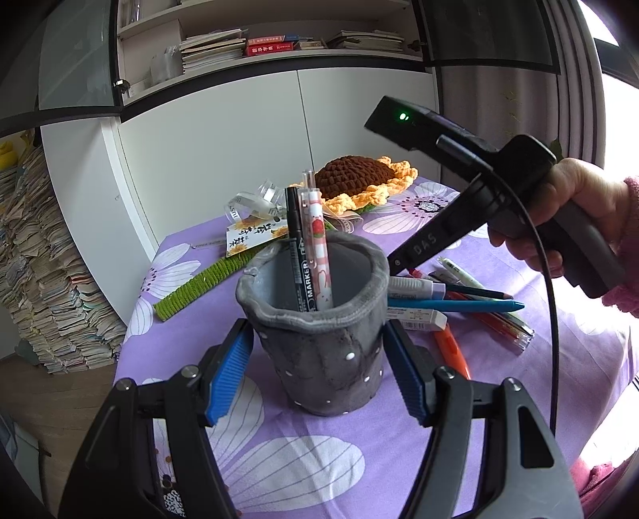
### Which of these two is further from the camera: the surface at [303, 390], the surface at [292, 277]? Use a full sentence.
Of the surface at [303, 390] and the surface at [292, 277], the more remote from the camera is the surface at [292, 277].

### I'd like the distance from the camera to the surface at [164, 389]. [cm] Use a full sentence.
The z-distance from the camera to the surface at [164, 389] is 6.2cm.

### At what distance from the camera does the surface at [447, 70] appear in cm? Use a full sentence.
Relative to the camera, the surface at [447, 70] sits at a depth of 63.8cm.

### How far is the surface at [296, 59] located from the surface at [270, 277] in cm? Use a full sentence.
The surface at [270, 277] lies at a distance from the surface at [296, 59] of about 71.3cm.

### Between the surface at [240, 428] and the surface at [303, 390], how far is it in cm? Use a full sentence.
The estimated distance from the surface at [240, 428] to the surface at [303, 390] is 6.9cm.

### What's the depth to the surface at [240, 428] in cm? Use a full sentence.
From where the picture was taken, the surface at [240, 428] is about 13.5cm away.

